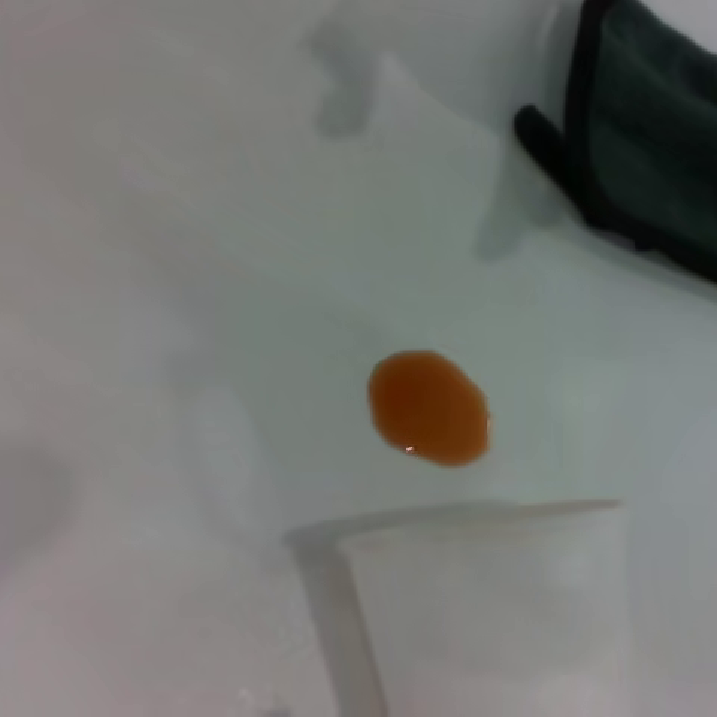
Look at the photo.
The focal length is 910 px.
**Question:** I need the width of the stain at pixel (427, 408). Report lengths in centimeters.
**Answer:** 4.1

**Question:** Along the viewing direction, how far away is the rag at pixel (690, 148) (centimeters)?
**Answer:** 32.6

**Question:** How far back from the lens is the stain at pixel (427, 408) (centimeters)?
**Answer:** 28.1

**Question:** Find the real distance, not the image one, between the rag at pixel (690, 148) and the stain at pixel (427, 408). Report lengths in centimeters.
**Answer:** 13.9

